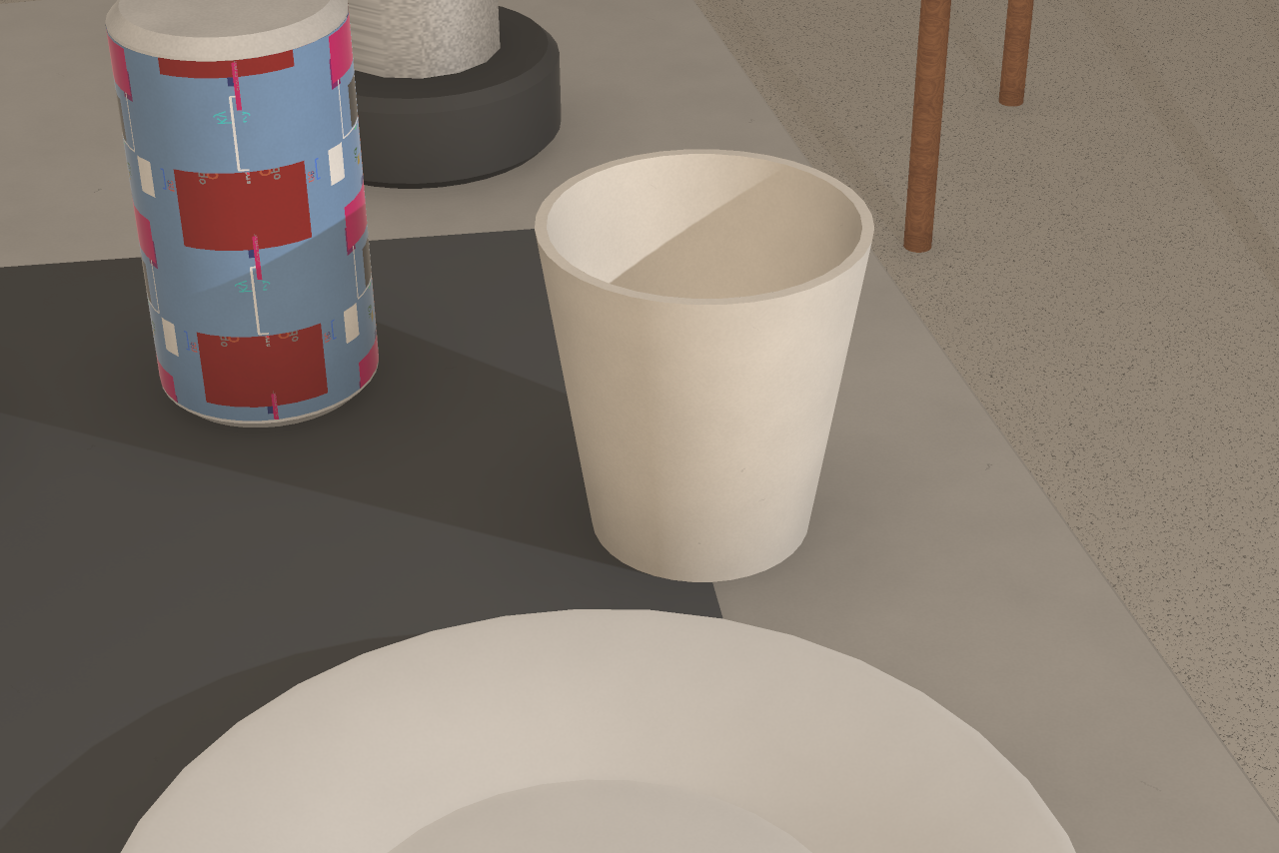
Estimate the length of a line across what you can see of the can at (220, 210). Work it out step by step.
True size ≈ 6.4 cm
Opposite edges: (135, 218), (364, 199)
Size in the image = √((364 − 135)² + (218 − 199)²) = 230 px
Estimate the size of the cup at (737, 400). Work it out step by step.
True size ≈ 11.4 cm
Opposite edges: (688, 149), (770, 566)
Size in the image = √((770 − 688)² + (566 − 149)²) = 425 px
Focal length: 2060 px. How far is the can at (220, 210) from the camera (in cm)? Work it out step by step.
Depth = focal length × true size / size in the image = 2060 × 6.4 / 230 = 57.3 cm
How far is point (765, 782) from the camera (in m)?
0.468
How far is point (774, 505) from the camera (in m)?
0.533
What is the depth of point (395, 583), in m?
0.543
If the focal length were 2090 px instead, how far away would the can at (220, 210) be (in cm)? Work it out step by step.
Depth = focal length × true size / size in the image = 2090 × 6.4 / 230 = 58.2 cm
